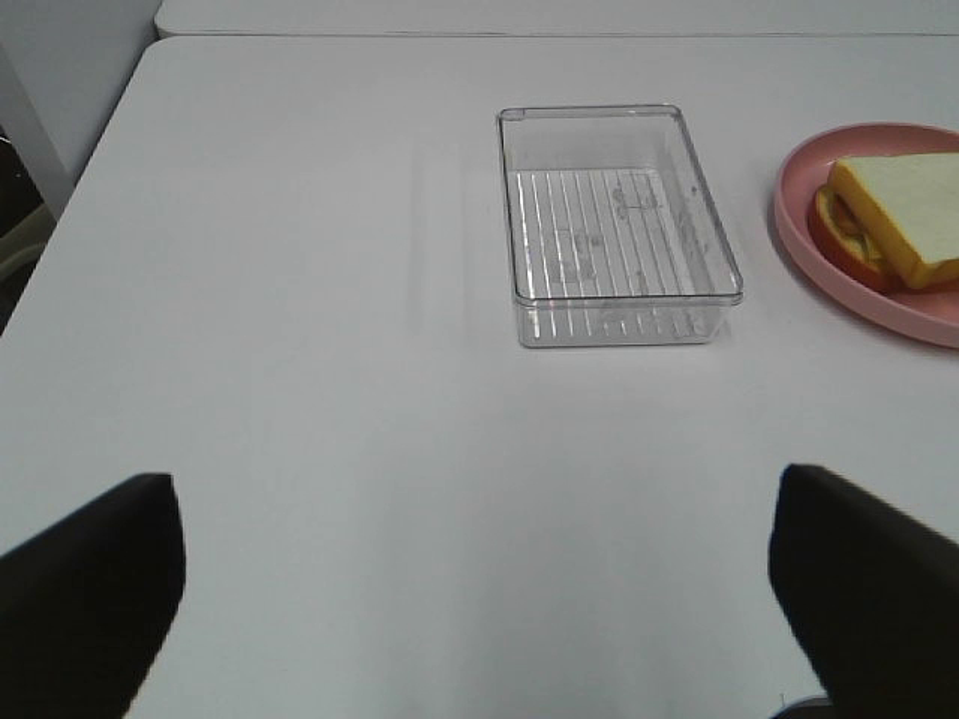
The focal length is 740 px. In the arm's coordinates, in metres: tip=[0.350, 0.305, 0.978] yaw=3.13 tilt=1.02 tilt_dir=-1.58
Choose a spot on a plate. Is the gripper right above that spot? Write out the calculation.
Plate: pixel (923, 315)
Where the gripper would land: below the image
Error right in the image ~ 0.268 m
Error up in the image ~ 0.227 m
Image right, in the arm's axes = (cos(yaw), sin(yaw)) = (cos(3.13), sin(3.13)) = (-1.000, 0.012)
Image up, in the arm's axes = (-sin(yaw), cos(yaw)) = (-0.012, -1.000)
Move = error right * image right + error up * image up = 0.268 * (-1.000, 0.012) + 0.227 * (-0.012, -1.000) = (-0.271, -0.224) m
Goal = tip + move = (0.350, 0.305) + (-0.271, -0.224) = (0.079, 0.081) m
Distance to move = sqrt((-0.271)**2 + (-0.224)**2) = 0.352 m
Lined up (within 0.02 m)? 0.352 >= 0.02, so no
